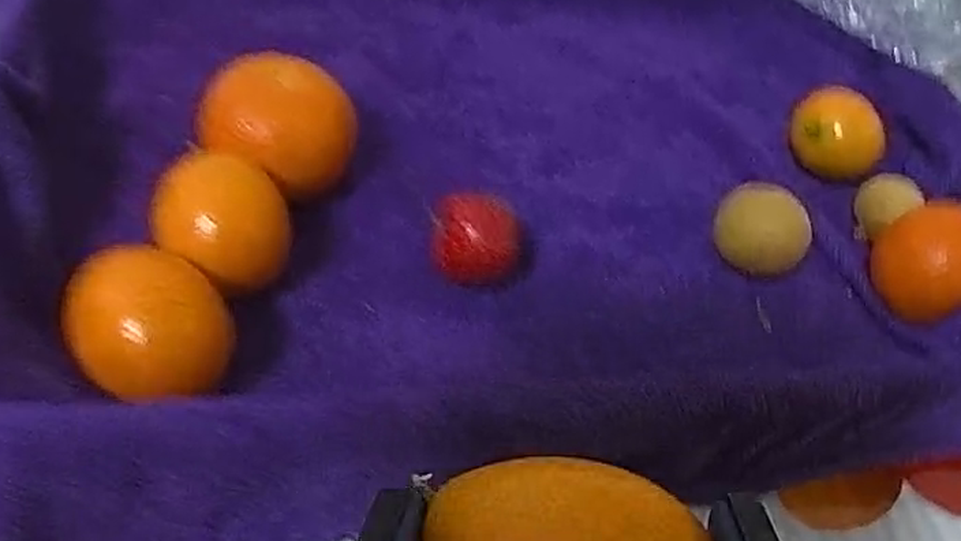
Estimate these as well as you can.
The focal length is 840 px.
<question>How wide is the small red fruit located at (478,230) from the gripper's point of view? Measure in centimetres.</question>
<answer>About 2.1cm</answer>
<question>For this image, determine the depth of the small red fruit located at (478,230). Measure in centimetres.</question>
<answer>About 19.9cm</answer>
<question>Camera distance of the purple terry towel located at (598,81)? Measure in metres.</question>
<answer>About 0.286m</answer>
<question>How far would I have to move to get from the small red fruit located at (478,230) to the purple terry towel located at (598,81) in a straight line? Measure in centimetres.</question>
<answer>About 11.0cm</answer>
